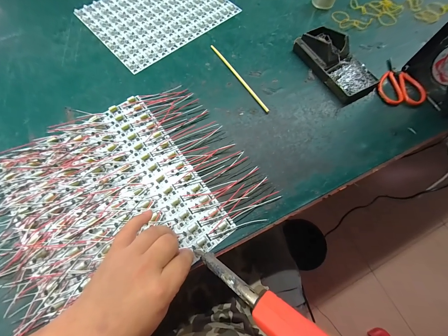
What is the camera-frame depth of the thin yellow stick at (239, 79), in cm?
37.6
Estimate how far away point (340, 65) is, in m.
0.353
